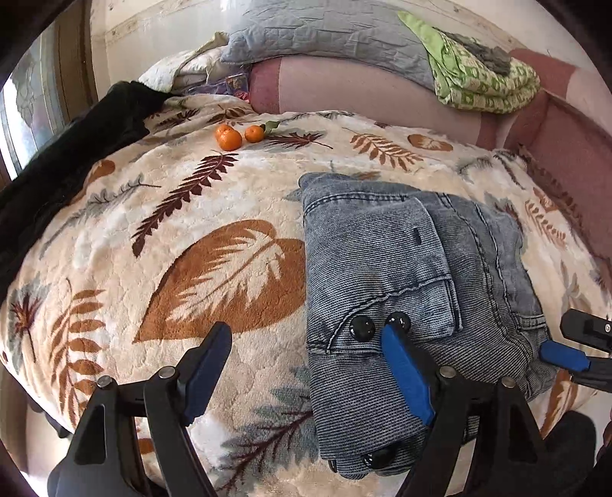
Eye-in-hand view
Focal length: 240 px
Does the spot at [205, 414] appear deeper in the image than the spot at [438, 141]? no
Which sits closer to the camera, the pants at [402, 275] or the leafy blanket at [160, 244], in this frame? pants
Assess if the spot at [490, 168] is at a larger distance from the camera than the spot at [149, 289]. yes
